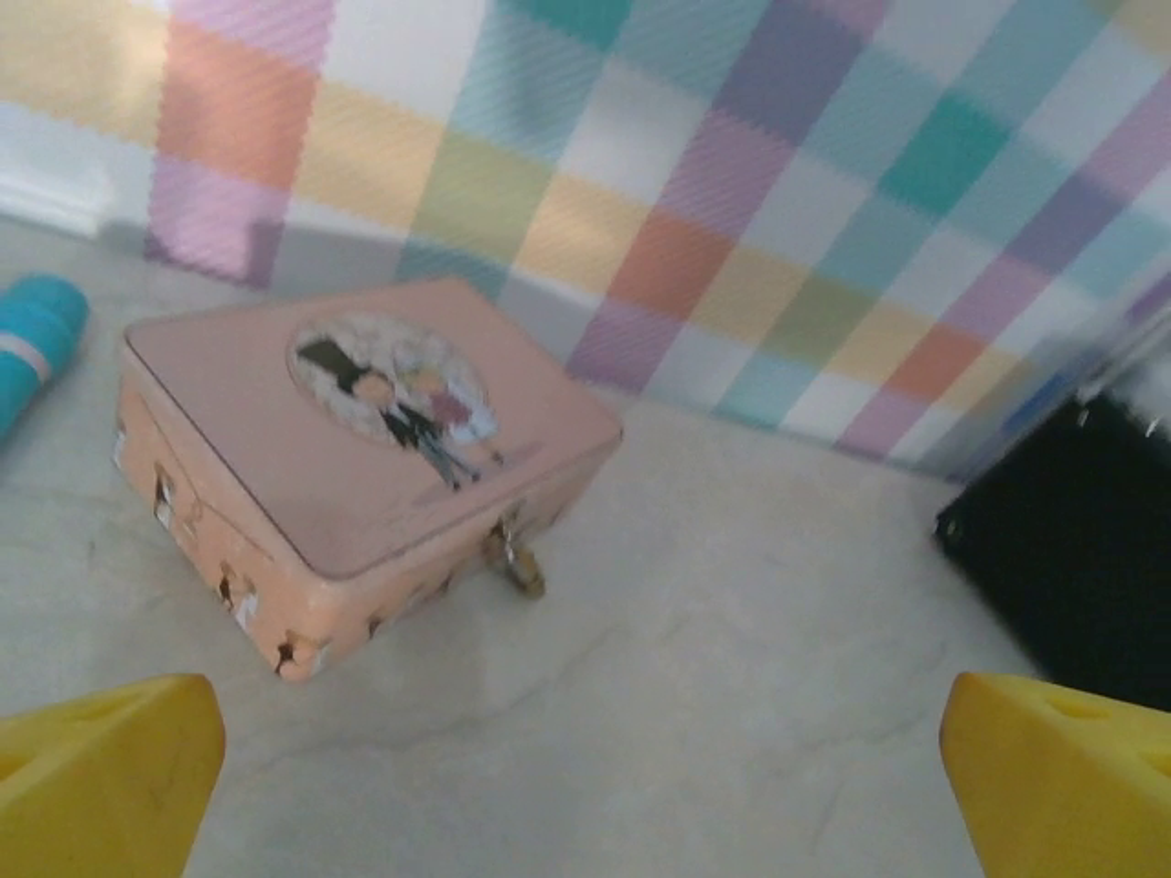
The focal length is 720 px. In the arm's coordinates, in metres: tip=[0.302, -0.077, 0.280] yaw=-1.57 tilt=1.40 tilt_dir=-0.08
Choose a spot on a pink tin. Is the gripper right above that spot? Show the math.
Pink tin: at (339, 452)
Going straight down, the gripper lands: below the picture
Error right in the picture: about -0.046 m
Error up in the picture: about 0.224 m
Picture right, in the arm's axes = (cos(yaw), sin(yaw)) = (cos(-1.57), sin(-1.57)) = (0.001, -1.000)
Picture up, in the arm's axes = (-sin(yaw), cos(yaw)) = (1.000, 0.001)
Move = error right * picture right + error up * picture up = -0.046 * (0.001, -1.000) + 0.224 * (1.000, 0.001) = (0.224, 0.046) m
Target = tip + move = (0.302, -0.077) + (0.224, 0.046) = (0.526, -0.031) m
Distance to move = sqrt(0.224^2 + 0.046^2) = 0.229 m
Lined up (within 0.02 m)? 0.229 >= 0.02, so no
